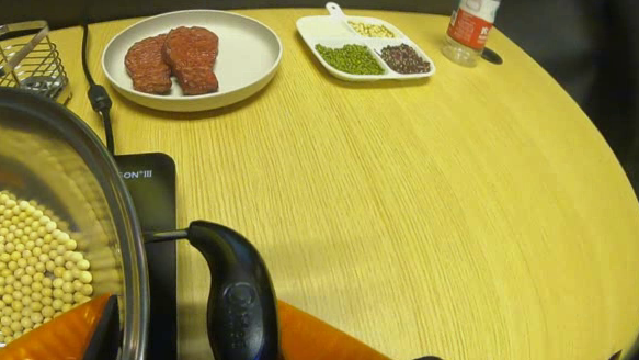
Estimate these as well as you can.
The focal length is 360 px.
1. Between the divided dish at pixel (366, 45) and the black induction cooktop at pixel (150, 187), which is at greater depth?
divided dish
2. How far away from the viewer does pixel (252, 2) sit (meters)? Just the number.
0.476
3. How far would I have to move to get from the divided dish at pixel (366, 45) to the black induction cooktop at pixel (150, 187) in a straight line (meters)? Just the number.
0.359
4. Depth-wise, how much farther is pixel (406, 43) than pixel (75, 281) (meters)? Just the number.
0.327
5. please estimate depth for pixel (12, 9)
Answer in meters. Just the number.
0.314
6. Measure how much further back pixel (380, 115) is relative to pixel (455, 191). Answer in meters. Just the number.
0.049
